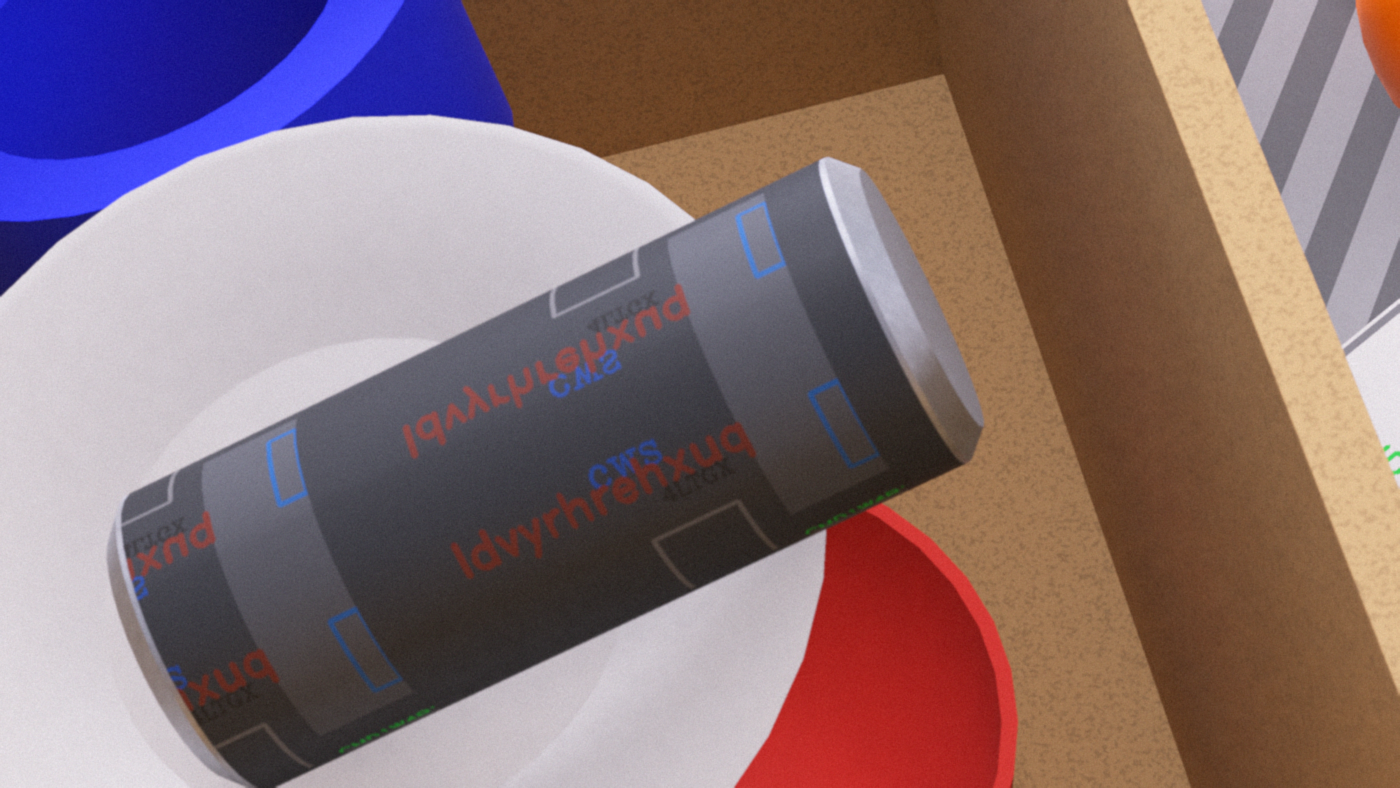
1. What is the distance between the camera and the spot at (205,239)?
74.5cm.
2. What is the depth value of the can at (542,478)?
65.8cm.
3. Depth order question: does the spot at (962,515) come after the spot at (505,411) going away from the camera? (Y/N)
Y.
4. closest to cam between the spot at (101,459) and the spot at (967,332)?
The spot at (101,459).
